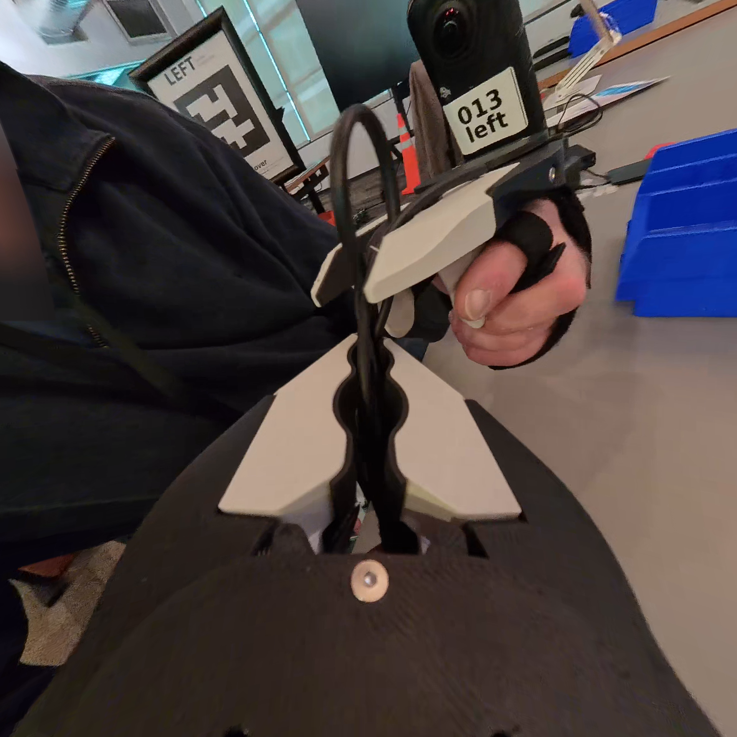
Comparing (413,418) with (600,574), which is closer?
(600,574)

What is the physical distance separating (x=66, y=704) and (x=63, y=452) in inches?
9.23

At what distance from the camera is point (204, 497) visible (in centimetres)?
6.6

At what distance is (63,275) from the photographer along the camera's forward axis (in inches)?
8.66

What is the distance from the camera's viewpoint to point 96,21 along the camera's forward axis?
3504 millimetres

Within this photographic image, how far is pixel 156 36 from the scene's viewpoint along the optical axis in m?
3.888

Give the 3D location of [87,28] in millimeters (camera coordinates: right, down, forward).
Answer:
(-3145, -3803, 3464)

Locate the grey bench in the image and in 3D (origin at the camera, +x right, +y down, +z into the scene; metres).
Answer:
(598, 438), at (0.205, 0.063, 0.276)

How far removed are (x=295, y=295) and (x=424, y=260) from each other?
0.266 m

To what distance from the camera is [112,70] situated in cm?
369.1

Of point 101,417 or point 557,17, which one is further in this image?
point 557,17

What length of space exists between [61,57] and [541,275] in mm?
5651

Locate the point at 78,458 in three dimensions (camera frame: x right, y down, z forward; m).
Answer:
(-0.199, 0.061, 0.212)

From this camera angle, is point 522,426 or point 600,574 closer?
point 600,574

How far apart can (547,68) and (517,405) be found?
194.7 centimetres

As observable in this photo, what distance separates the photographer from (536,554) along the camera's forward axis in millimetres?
57

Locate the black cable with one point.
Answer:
(345, 207)

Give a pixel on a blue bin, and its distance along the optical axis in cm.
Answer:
(686, 239), 26.4 cm

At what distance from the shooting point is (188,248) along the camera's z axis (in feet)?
0.900

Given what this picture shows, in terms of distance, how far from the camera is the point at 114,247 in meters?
0.239
